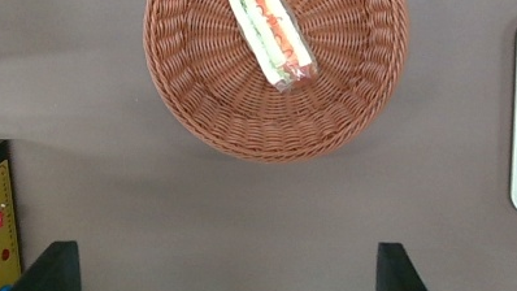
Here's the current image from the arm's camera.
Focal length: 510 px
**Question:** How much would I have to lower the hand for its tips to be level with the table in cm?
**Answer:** 46.6 cm

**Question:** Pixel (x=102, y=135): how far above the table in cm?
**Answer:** 0.0 cm

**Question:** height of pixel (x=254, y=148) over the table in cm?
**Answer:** 4.6 cm

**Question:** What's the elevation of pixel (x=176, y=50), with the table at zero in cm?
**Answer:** 2.5 cm

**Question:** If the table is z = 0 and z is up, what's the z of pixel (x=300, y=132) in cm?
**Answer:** 2.9 cm

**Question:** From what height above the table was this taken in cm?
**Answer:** 61.5 cm

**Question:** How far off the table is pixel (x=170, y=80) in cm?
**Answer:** 4.5 cm

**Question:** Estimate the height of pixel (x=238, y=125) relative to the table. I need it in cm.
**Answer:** 2.6 cm

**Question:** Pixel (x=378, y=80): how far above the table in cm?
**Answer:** 4.7 cm

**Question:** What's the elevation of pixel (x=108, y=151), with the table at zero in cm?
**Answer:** 0.0 cm

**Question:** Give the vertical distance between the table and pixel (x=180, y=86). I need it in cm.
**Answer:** 3.6 cm

